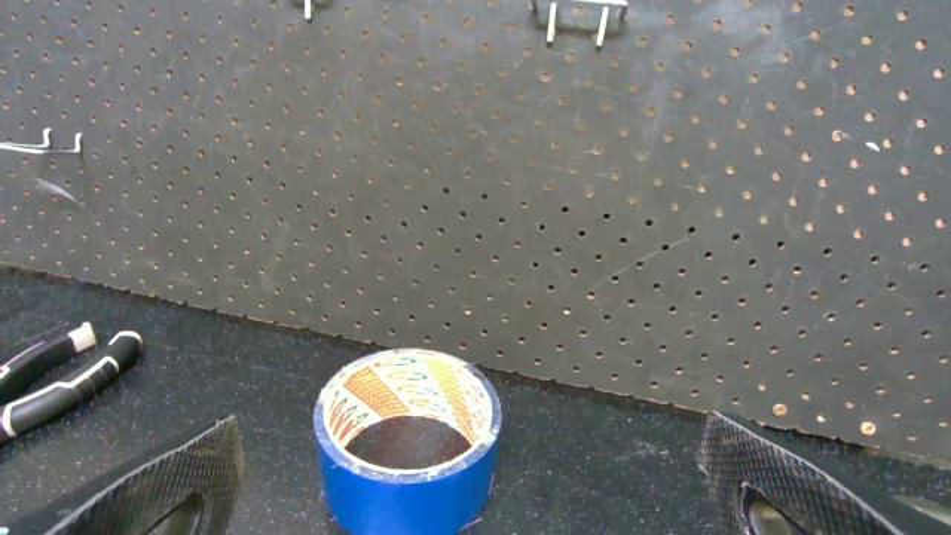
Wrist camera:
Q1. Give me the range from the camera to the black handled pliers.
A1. 10.8 inches

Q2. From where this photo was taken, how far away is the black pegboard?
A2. 11.5 inches

